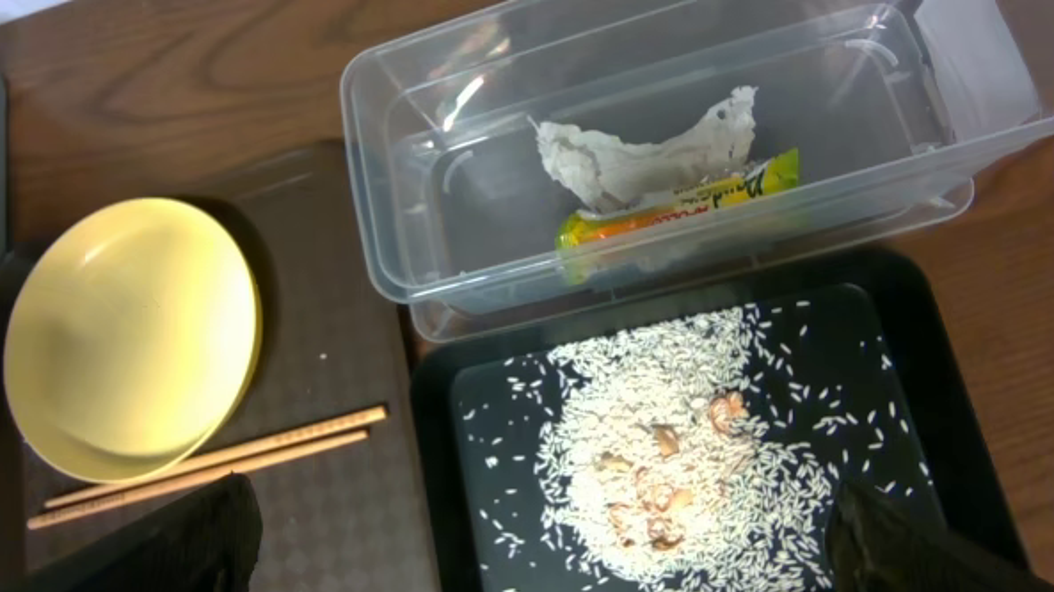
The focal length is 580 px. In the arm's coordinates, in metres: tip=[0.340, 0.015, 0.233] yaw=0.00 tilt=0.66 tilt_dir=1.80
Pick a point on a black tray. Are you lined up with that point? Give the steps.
Black tray: pixel (870, 278)
Going straight down, the gripper lands at: (608, 468)
Error right in the image ≈ 0.142 m
Error up in the image ≈ 0.102 m
Image right, in the arm's axes = (cos(yaw), sin(yaw)) = (cos(0.00), sin(0.00)) = (1.000, 0.000)
Image up, in the arm's axes = (-sin(yaw), cos(yaw)) = (0.000, 1.000)
Move = error right · image right + error up · image up = 0.142 · (1.000, 0.000) + 0.102 · (0.000, 1.000) = (0.142, 0.102) m
Goal = tip + move = (0.340, 0.015) + (0.142, 0.102) = (0.482, 0.117) m
Length of the move = √(0.142² + 0.102²) = 0.175 m
Lined up (within 0.02 m)? 0.175 ≥ 0.02, so no
